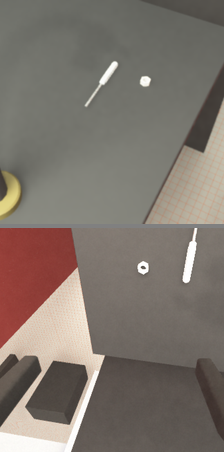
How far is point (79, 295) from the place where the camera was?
1.405 meters

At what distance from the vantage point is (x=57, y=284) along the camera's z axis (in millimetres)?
884

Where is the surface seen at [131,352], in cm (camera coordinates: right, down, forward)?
(5.9, 3.6, 53.3)

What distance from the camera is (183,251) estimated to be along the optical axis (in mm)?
305

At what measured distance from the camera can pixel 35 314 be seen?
5.456 ft

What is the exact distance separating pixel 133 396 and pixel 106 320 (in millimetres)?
317

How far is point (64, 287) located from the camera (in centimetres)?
138.9

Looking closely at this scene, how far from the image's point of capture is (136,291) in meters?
0.387

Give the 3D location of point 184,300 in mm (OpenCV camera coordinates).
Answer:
(156, -85, 373)

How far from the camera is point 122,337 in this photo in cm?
49.7

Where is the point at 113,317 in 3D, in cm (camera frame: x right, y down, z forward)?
(0.4, -5.7, 45.6)

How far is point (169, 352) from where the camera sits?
49.6cm

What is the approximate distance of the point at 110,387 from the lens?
2.237ft

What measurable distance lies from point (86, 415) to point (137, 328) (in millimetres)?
340
